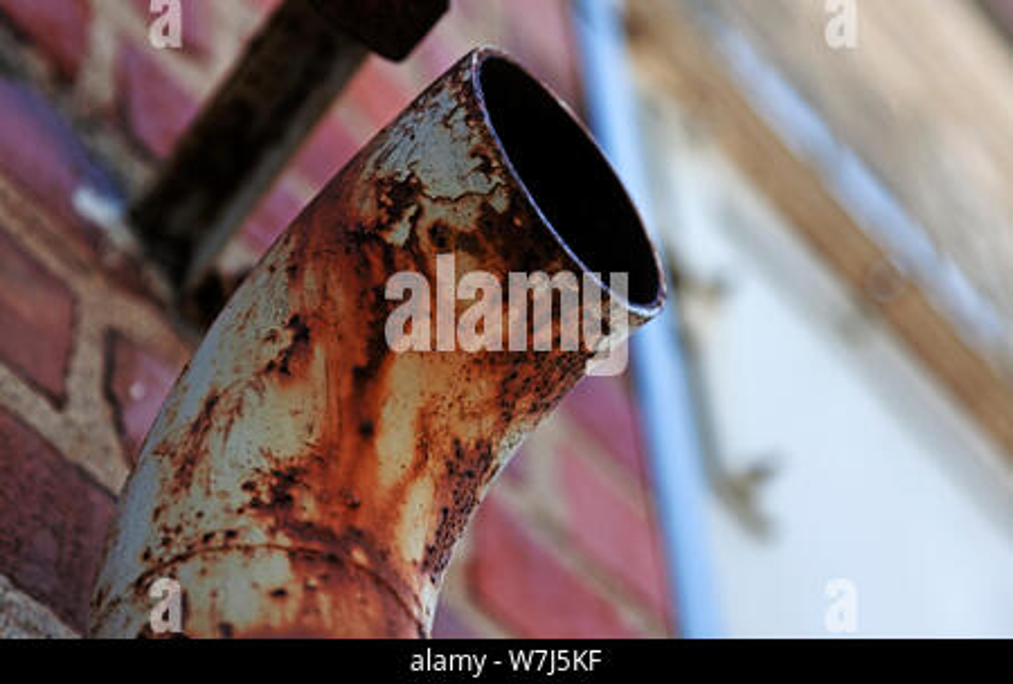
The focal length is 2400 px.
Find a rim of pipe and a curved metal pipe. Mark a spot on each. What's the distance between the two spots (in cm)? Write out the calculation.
Rim of pipe: pixel (568, 181), depth: about 77.1 cm
Curved metal pipe: pixel (356, 415), depth: about 71.1 cm
Difference in the image plane: about 9.7 cm
Depth difference = 77.1 - 71.1 = 6.0 cm
Distance = sqrt(difference in the image plane^2 + depth difference^2) = sqrt(9.7^2 + 6.0^2) = 11.4 cm
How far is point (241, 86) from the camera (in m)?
0.96
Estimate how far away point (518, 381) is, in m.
0.72
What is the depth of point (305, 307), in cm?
72.5
